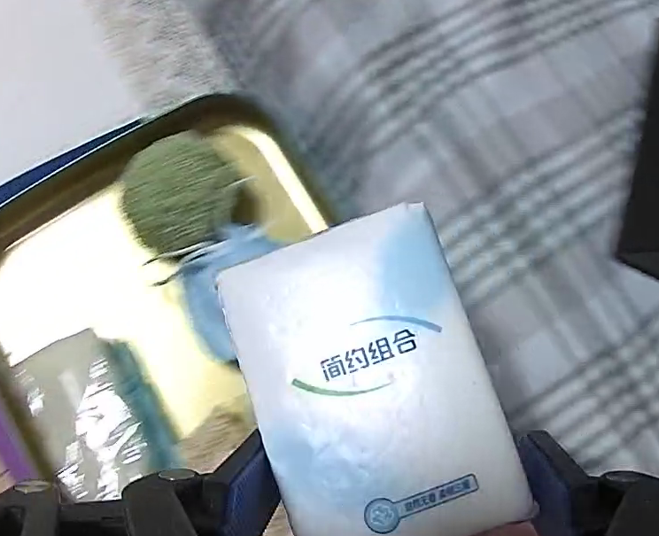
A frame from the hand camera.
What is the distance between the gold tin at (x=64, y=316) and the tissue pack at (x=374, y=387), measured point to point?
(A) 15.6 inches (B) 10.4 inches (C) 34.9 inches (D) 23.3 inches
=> (B)
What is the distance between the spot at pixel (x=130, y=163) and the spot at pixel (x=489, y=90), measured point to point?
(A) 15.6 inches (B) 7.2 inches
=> (B)
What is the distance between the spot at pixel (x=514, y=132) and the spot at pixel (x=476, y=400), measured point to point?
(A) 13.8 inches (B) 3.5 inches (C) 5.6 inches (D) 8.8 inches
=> (D)
